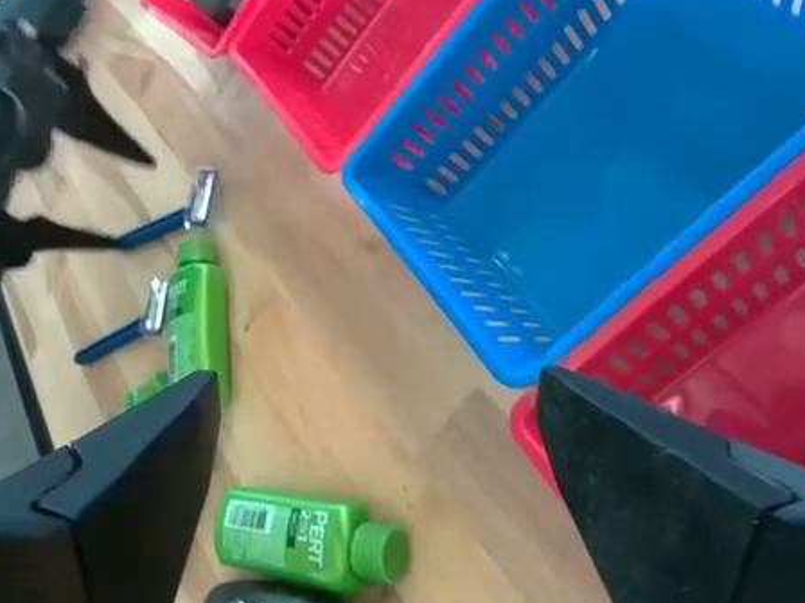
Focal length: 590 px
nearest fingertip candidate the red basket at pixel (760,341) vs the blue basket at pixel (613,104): the red basket
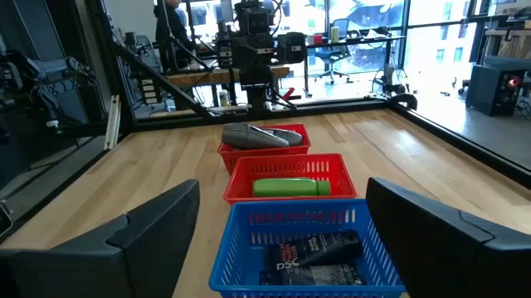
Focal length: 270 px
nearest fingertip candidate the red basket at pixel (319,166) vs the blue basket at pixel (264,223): the blue basket
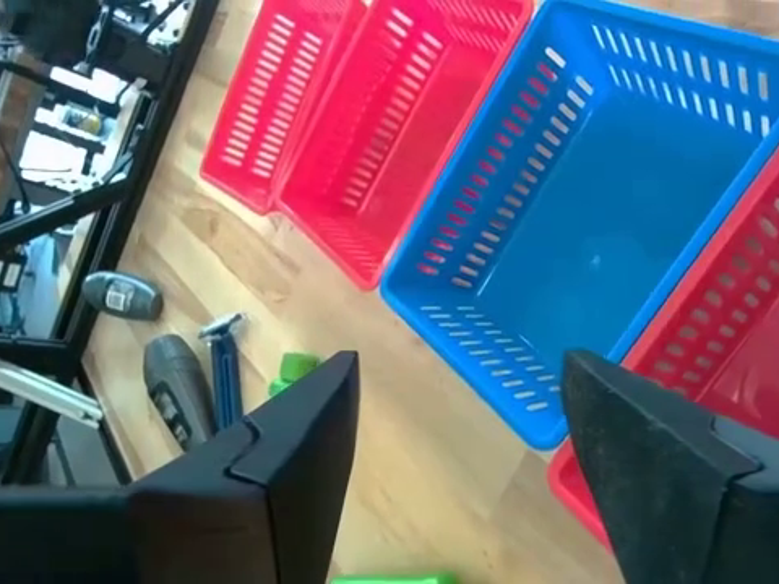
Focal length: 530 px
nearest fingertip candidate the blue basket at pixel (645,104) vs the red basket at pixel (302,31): the blue basket
